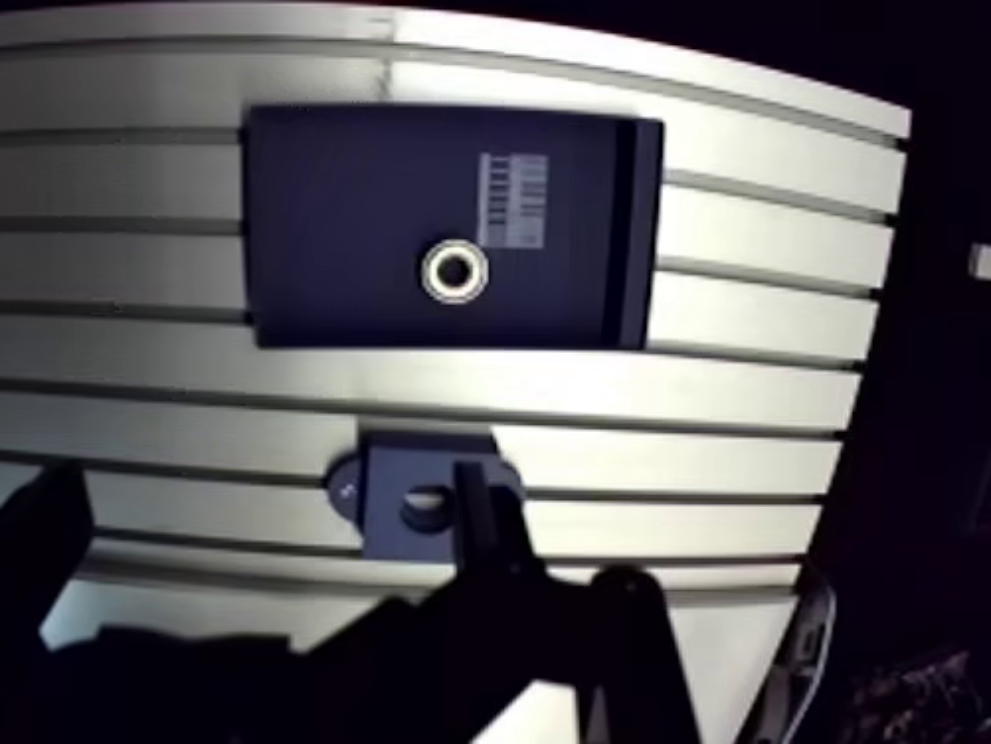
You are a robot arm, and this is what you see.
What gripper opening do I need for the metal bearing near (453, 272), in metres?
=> I'd estimate 0.034 metres.
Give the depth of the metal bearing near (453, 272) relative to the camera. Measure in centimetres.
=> About 40.0 centimetres.
